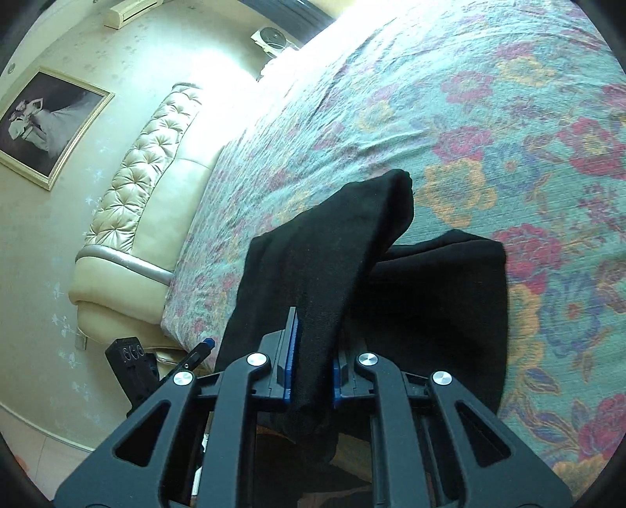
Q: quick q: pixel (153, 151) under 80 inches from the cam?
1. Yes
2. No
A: 1.
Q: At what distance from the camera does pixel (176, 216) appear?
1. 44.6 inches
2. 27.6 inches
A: 1.
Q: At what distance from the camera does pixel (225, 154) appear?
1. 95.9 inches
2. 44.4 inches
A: 2.
